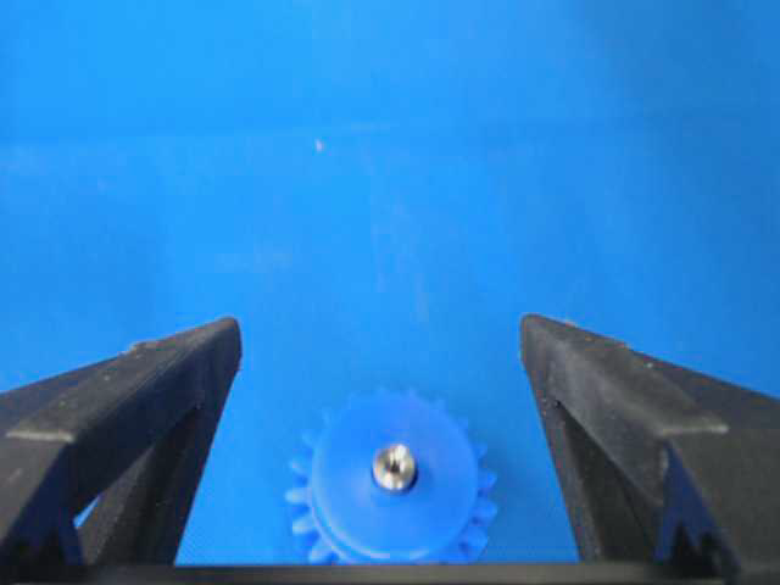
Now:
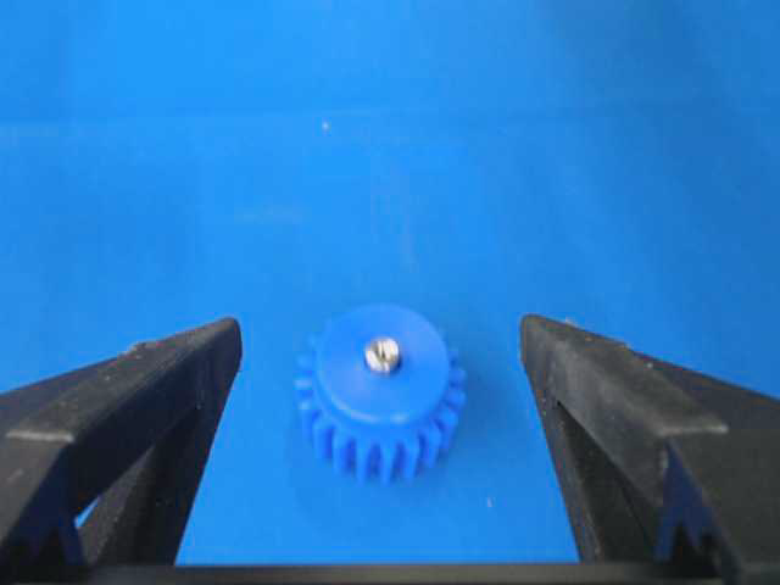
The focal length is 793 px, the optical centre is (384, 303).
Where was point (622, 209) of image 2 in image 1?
[670, 246]
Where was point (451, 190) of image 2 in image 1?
[468, 225]
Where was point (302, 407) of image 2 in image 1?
[294, 524]
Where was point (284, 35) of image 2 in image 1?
[266, 33]
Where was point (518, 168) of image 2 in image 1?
[546, 197]
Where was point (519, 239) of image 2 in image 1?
[550, 286]
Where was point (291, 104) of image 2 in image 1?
[276, 118]
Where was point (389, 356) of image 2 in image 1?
[402, 469]
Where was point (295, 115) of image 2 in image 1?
[280, 131]
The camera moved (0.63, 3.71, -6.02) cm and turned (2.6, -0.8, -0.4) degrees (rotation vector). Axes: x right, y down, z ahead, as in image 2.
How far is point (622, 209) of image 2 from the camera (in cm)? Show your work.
Match in image 1: (670, 246)
Lens distortion: small
Corrected for the turn = (670, 246) rotated by (-2.6, 0.8, 0.4) degrees = (682, 284)
Disparity in y = 284 - 209 = 75 px
Pixels from centre = 284 - 303 = -19 px
Depth = (focal length * move down - pixels from centre * move ahead) / disparity = (793 * 3.71 - (-19) * (-6.02)) / 75 = (2942.03 - 114.38) / 75 = 2827.65 / 75 = 37.7 cm
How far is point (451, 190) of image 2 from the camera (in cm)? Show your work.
Match in image 1: (468, 225)
Lens distortion: small
Corrected for the turn = (468, 225) rotated by (-2.6, 0.8, 0.4) degrees = (479, 262)
Disparity in y = 262 - 190 = 72 px
Pixels from centre = 262 - 303 = -41 px
Depth = (focal length * move down - pixels from centre * move ahead) / disparity = (793 * 3.71 - (-41) * (-6.02)) / 72 = (2942.03 - 246.82) / 72 = 2695.21 / 72 = 37.4 cm
